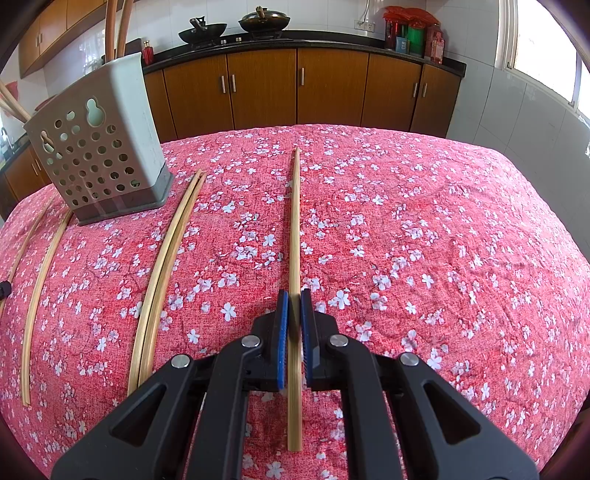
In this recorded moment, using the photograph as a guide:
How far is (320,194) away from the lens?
191 millimetres

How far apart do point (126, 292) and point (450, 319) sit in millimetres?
215

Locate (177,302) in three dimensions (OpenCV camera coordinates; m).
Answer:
(-0.072, 0.038, 0.123)

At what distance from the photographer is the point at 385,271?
0.453 ft

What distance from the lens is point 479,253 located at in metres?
0.148

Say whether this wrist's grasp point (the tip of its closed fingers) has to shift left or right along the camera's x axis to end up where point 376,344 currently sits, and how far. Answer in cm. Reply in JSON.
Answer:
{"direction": "right", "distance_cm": 4.3}

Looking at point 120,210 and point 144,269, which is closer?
point 144,269

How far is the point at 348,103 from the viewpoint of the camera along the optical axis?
45.29 inches

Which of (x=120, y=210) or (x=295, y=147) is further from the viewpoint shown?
(x=295, y=147)

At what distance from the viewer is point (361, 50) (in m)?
0.888

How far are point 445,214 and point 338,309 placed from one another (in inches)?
5.79

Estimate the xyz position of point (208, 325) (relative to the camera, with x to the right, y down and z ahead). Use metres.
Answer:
(-0.048, 0.048, 0.115)

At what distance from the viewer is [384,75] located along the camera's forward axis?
3.288 ft

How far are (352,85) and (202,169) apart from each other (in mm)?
1245

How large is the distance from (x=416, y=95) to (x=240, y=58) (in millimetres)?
1085

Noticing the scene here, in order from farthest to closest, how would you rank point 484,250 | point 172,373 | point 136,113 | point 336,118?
point 336,118 → point 484,250 → point 136,113 → point 172,373

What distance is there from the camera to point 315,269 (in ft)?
0.461

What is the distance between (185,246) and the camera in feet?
0.497

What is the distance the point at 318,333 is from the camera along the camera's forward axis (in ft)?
0.259

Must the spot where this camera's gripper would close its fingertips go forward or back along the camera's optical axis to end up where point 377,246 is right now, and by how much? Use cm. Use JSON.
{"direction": "forward", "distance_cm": 2.4}

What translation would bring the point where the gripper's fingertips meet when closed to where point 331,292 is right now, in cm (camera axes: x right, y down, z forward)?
(2.1, -0.6, 0.1)

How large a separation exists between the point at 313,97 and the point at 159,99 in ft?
2.962

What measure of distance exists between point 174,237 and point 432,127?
175.0 cm

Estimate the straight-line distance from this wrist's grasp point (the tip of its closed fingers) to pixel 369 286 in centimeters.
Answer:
4.5

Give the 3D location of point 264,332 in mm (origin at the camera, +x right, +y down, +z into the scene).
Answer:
(-12, 36, 83)

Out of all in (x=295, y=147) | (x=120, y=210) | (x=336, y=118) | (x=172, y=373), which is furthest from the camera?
(x=336, y=118)

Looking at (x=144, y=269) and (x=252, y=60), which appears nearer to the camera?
(x=144, y=269)
